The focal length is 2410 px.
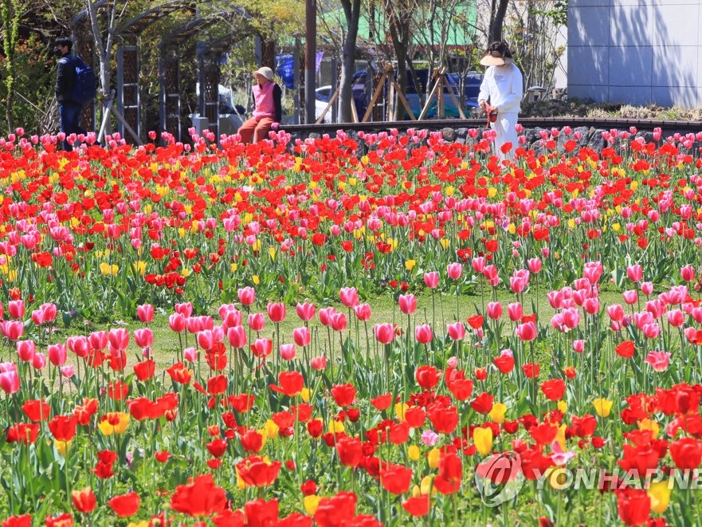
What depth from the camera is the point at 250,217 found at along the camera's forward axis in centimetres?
1650

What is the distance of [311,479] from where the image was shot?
800cm

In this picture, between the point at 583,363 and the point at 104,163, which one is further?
the point at 104,163

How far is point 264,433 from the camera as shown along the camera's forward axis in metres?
7.70

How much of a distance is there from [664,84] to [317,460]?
1350 inches

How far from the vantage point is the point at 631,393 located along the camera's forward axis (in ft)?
29.9

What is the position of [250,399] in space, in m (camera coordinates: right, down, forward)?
(-0.34, 0.46, 8.08)

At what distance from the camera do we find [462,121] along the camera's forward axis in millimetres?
33430

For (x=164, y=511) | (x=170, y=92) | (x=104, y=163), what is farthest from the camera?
(x=170, y=92)

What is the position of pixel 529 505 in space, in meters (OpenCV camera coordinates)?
(0.57, 0.77, 7.68)

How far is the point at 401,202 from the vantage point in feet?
51.6

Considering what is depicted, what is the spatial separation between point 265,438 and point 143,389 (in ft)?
5.32

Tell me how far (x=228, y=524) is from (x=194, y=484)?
0.30 m

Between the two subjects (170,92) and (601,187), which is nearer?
(601,187)

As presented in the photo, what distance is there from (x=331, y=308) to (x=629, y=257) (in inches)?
290

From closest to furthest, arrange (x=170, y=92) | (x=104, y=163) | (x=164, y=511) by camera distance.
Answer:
(x=164, y=511) → (x=104, y=163) → (x=170, y=92)

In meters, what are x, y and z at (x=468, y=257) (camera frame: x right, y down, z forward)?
(0.77, -0.04, 15.78)

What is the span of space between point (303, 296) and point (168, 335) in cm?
165

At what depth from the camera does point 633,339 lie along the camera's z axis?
1070cm

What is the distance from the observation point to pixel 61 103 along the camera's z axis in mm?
30427

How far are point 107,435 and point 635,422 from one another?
2114 millimetres

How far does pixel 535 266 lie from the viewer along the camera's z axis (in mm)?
11136

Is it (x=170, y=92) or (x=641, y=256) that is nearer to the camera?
(x=641, y=256)
